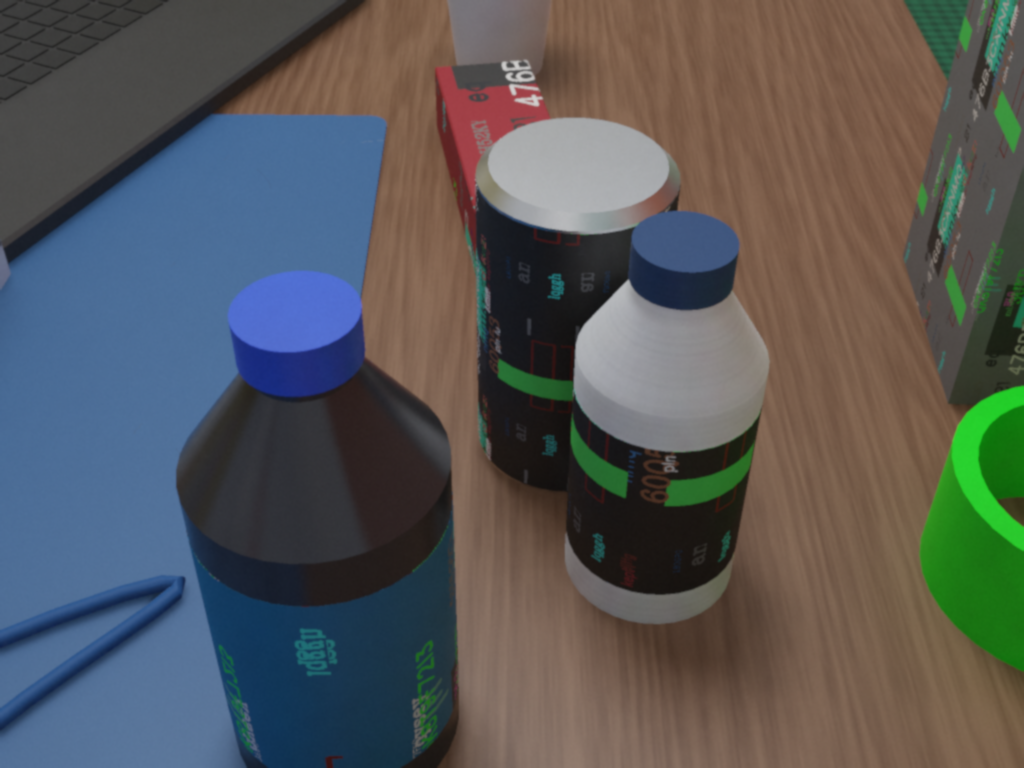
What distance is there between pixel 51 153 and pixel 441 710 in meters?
0.38

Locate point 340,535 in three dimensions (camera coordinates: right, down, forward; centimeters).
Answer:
(-4.0, 3.5, 29.2)

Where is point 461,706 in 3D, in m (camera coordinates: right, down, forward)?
(-0.016, 0.100, 0.393)

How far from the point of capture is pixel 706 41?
0.74 metres

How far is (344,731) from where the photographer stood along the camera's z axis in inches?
13.24

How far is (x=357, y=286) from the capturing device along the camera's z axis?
553mm

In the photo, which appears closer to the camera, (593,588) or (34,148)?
(593,588)

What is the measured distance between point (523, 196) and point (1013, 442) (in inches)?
7.74

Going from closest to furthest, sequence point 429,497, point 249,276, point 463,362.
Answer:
point 429,497, point 463,362, point 249,276

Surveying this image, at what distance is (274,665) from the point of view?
319mm

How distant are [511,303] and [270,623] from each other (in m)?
0.14

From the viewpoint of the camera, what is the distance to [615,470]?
37.8 centimetres

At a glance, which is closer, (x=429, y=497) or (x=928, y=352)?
(x=429, y=497)

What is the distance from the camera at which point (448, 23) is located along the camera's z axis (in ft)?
2.48

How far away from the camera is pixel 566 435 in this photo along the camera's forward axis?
43.7 cm

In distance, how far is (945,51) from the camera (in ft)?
8.41

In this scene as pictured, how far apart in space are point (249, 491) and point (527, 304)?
5.53 inches

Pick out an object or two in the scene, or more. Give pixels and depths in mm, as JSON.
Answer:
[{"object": "bottle", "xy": [324, 540], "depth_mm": 291}]
